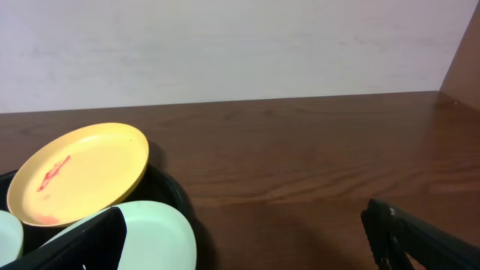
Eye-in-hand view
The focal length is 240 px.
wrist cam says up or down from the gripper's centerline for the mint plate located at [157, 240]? down
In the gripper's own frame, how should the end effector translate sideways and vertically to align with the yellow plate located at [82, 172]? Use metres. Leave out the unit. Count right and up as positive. (-0.231, -0.130)
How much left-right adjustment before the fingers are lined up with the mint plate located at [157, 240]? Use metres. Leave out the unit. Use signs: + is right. -0.087
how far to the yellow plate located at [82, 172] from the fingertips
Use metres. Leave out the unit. 0.350
